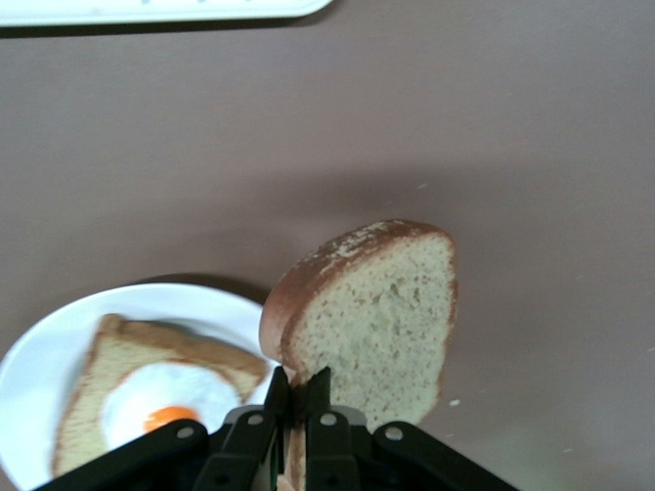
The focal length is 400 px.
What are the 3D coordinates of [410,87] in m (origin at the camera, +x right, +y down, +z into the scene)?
(0.052, -0.103, 0.254)

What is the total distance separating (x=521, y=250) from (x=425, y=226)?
171 millimetres

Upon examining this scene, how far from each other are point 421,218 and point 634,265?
195mm

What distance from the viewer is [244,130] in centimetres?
24.7

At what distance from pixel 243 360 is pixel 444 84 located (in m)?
0.225

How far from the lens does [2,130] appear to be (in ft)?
0.744

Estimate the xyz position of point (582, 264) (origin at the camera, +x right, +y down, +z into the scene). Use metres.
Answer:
(0.204, 0.014, 0.317)

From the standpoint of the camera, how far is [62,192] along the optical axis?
0.795ft

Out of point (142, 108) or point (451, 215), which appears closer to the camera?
point (142, 108)

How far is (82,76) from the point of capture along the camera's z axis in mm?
224

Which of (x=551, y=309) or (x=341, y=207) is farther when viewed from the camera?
(x=551, y=309)

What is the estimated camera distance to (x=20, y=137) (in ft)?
0.752

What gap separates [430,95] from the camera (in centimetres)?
25.7

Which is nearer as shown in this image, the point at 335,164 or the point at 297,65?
the point at 297,65

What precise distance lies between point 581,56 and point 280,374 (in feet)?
0.924

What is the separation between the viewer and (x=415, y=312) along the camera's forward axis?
0.571 feet

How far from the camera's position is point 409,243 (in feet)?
0.530

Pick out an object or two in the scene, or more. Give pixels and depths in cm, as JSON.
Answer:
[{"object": "plate", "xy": [51, 358], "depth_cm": 24.7}]
